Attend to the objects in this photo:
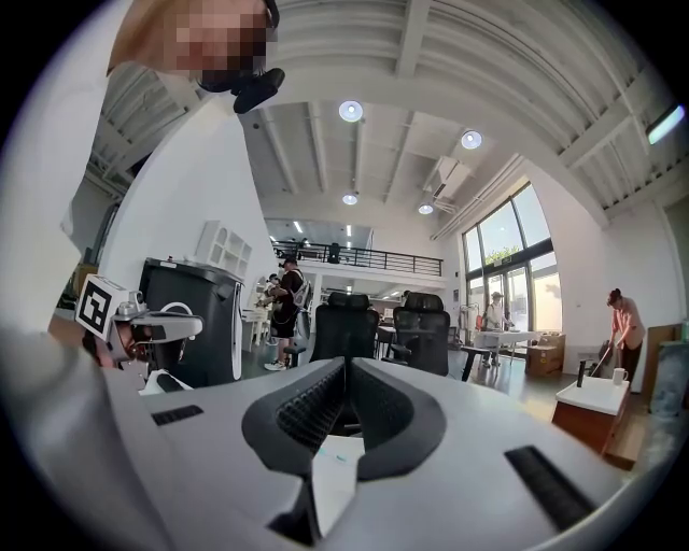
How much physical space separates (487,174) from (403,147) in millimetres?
2630

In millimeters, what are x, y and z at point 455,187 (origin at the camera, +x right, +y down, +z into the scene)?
(3478, -2909, 4342)

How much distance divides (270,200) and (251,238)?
4.29 m

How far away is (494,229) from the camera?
12.751 feet

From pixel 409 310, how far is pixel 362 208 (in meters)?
6.00

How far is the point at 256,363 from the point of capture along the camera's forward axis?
1.99 metres

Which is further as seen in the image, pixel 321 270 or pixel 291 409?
pixel 321 270

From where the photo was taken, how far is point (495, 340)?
223.3 centimetres

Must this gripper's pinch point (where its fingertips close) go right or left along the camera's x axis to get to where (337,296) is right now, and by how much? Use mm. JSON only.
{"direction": "left", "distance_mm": 95}

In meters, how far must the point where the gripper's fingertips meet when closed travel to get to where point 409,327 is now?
1.32

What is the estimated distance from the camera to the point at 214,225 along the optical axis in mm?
1824

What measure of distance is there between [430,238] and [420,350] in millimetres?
6343

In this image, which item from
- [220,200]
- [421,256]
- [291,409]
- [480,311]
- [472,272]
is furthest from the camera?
[421,256]

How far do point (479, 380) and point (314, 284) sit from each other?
555.9 cm

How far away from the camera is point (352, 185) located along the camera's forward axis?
602.1 cm

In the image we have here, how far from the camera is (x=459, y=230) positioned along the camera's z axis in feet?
17.66

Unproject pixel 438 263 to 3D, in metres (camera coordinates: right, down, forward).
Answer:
(3.729, -0.576, 6.256)

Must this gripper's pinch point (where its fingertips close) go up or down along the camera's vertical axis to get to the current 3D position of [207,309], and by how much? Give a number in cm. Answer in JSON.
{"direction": "down", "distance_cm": 13.2}

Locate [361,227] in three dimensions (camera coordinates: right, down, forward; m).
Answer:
(0.508, -2.069, 6.624)

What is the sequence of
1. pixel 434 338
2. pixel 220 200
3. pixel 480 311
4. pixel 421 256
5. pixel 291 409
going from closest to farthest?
pixel 291 409
pixel 434 338
pixel 220 200
pixel 480 311
pixel 421 256

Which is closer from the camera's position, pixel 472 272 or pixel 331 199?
pixel 472 272

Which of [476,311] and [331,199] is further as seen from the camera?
[331,199]

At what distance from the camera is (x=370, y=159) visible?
15.918ft

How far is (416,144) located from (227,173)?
4950 mm

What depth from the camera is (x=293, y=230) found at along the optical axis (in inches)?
264.54

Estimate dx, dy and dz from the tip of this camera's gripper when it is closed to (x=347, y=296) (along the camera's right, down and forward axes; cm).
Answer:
(-1.0, 12.3, 134.0)

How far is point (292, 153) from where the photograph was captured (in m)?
4.72
